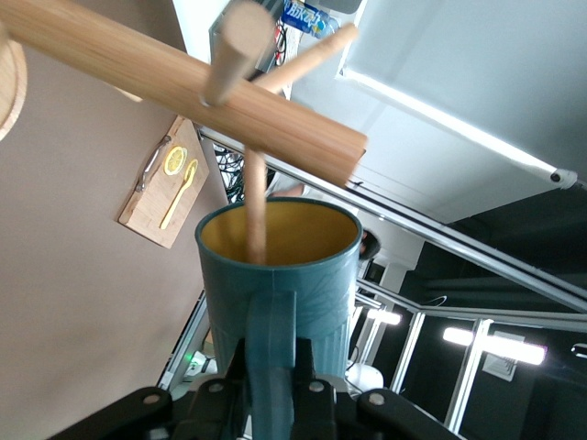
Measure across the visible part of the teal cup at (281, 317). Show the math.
True span: about 6.6 cm
Edge pixels: (211, 329), (352, 305)
Span in the image = sqrt((352 - 211)^2 + (329 - 305)^2) = 143 px
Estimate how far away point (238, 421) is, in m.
0.12
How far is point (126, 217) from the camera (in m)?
0.62
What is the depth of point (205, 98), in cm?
13.8
